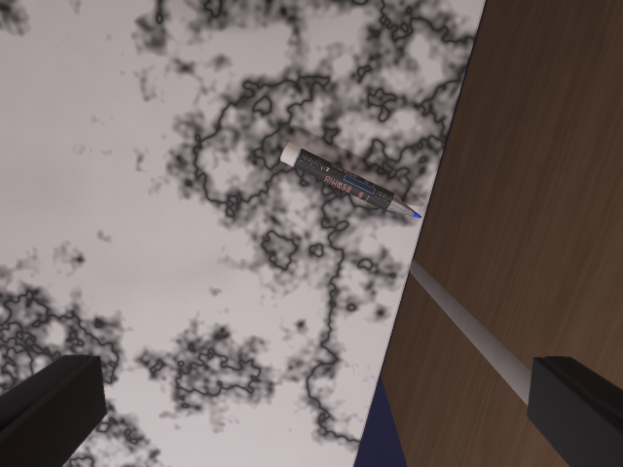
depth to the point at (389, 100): 265 mm
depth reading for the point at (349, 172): 264 mm
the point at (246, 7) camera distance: 256 mm
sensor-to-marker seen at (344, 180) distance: 261 mm
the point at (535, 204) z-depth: 578 mm
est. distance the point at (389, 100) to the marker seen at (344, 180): 69 mm
